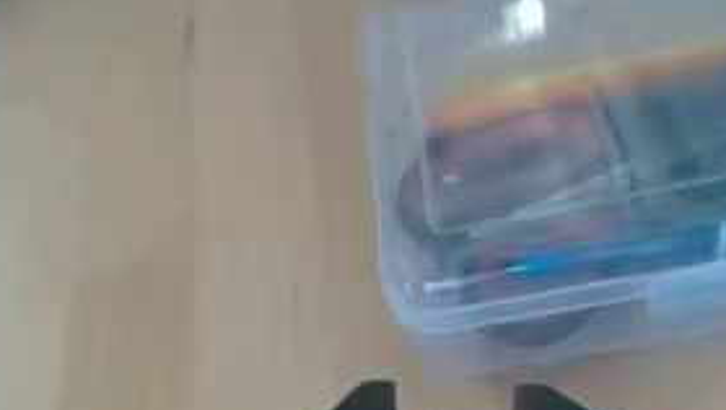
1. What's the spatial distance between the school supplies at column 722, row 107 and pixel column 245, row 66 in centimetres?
~19 cm
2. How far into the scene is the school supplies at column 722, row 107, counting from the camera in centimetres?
~30 cm
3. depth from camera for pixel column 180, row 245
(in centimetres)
~31 cm
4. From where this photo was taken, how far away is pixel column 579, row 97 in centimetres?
~32 cm
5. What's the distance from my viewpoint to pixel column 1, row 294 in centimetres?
~32 cm
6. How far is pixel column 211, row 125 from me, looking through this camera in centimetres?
~35 cm
